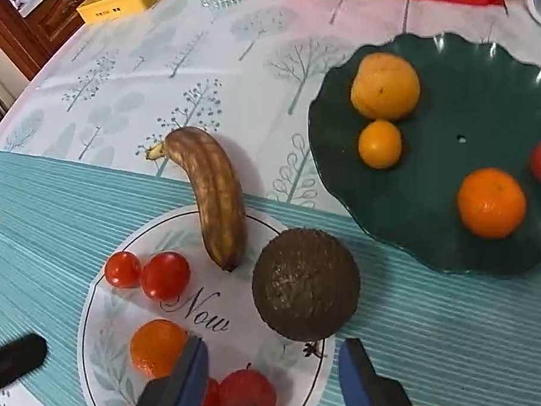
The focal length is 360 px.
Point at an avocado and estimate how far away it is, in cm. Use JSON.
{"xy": [306, 276], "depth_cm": 18.6}
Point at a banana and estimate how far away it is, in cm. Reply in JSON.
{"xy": [190, 148], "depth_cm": 27.3}
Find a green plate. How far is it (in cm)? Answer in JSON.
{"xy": [487, 107], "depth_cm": 25.2}
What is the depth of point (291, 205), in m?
0.269
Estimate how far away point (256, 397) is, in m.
0.193
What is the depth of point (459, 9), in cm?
32.7
